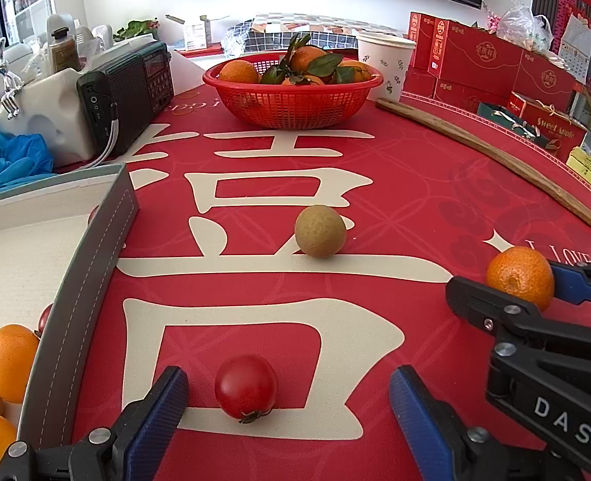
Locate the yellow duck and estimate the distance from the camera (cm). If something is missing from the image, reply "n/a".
n/a
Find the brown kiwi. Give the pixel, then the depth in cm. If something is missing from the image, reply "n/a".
(320, 231), 15 centimeters
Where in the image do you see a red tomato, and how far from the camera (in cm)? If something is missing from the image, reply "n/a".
(245, 387), 9 centimeters
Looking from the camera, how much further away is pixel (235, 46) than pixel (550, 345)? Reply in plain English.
The extra depth of pixel (235, 46) over pixel (550, 345) is 122 centimeters.
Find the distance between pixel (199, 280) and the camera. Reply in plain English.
Pixel (199, 280) sits 15 centimeters from the camera.
